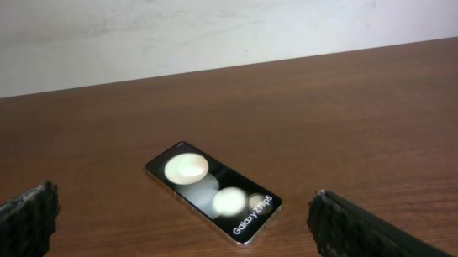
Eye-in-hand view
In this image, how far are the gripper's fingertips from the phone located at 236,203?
About 21.4 cm.
